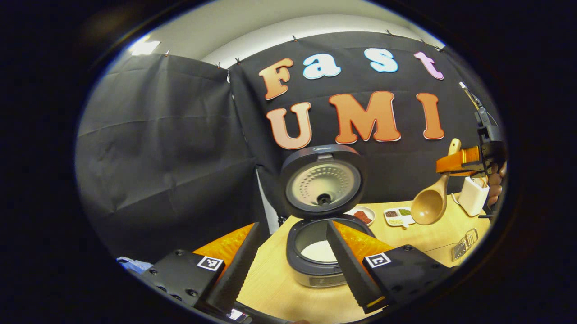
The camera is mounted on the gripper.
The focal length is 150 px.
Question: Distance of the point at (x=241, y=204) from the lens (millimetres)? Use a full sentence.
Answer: The point at (x=241, y=204) has a depth from the camera of 935 millimetres.

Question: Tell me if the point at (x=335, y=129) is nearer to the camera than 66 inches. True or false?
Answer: True

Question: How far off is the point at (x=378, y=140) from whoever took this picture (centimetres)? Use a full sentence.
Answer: The point at (x=378, y=140) sits 62.3 centimetres from the camera.

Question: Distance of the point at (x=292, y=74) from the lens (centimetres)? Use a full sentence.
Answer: In camera coordinates, the point at (x=292, y=74) has a depth of 74.6 centimetres.

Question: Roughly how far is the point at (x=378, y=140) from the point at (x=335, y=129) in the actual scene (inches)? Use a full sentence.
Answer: The estimated distance from the point at (x=335, y=129) to the point at (x=378, y=140) is 9.5 inches.

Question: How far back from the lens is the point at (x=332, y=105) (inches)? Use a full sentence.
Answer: The point at (x=332, y=105) has a depth from the camera of 27.2 inches.

